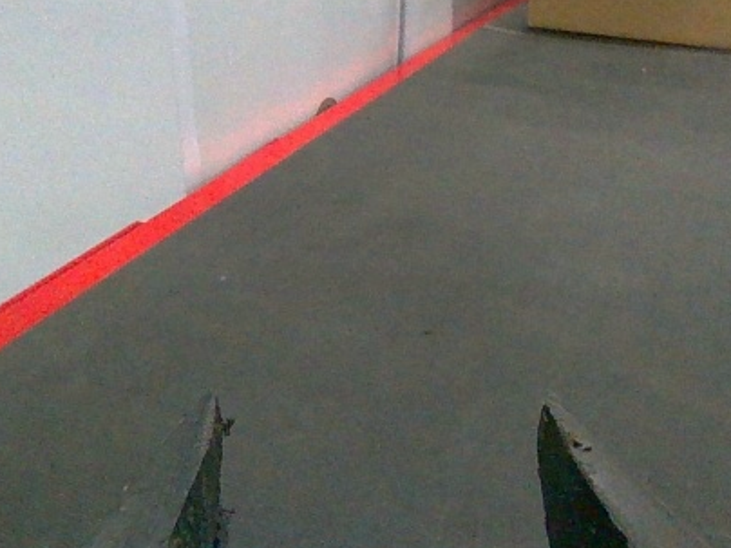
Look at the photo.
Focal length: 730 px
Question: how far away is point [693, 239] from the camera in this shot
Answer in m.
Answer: 0.684 m.

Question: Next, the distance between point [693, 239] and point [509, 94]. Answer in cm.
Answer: 44.3 cm.

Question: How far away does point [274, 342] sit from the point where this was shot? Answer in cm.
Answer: 52.8 cm.

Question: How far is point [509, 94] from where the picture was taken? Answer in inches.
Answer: 41.4 in.

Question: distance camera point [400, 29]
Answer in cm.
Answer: 119.2 cm.

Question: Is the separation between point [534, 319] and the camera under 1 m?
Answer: Yes.

